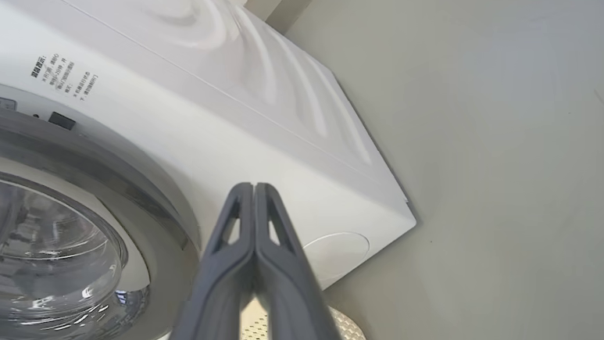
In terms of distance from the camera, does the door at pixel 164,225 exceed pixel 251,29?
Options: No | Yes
No
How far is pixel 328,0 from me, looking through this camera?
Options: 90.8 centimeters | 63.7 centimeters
90.8 centimeters
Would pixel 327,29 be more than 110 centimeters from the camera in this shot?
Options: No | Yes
No
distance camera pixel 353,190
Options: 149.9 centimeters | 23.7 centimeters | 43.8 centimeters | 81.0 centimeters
43.8 centimeters
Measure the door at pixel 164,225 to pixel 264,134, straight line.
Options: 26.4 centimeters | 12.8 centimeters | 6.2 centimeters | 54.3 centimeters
12.8 centimeters
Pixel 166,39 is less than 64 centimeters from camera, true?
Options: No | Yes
Yes
